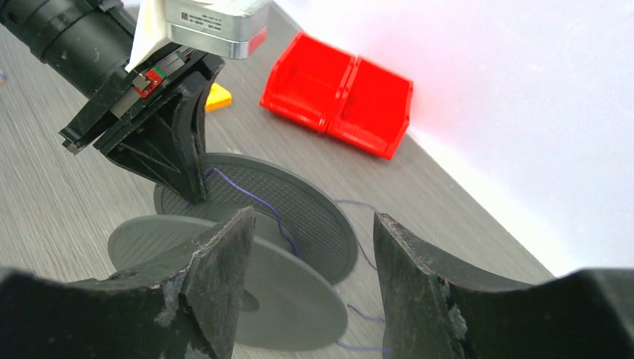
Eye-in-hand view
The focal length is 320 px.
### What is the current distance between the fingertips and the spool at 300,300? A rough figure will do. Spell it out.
twelve centimetres

